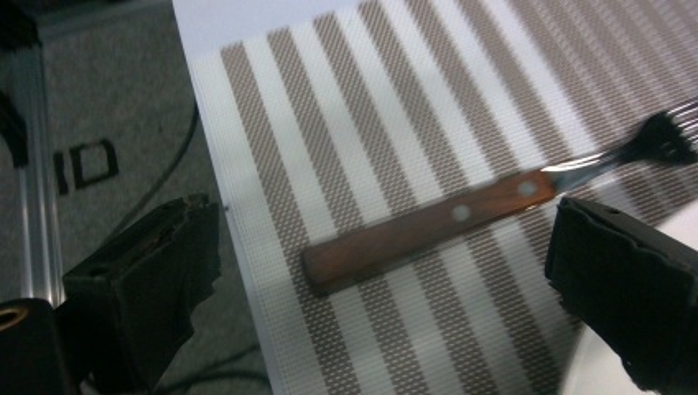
Estimate how far from the lens the point at (386, 367) is. Answer in metres. Leave out the unit. 0.127
Give me the direct distance from the point at (616, 272) to the point at (555, 346). Answer in metres. Leave out the unit. 0.068
What's the camera's distance to the point at (415, 73) (metres)? Leave out the unit. 0.157
What depth does the camera see the point at (616, 272) at (metres)? Leave out the unit. 0.073
Distance of the point at (386, 367) relative to the point at (351, 94) (metres)? Leave out the unit. 0.110
